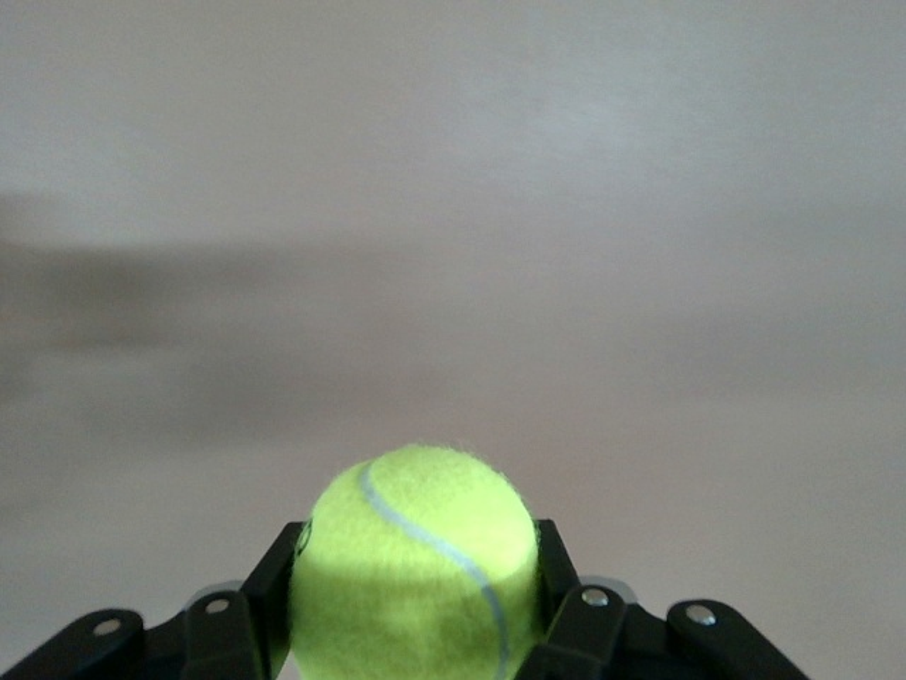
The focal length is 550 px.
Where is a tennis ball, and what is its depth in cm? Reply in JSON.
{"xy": [414, 584], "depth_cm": 11.2}
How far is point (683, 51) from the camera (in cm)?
37.4
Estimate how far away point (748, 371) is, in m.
0.44
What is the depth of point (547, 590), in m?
0.13
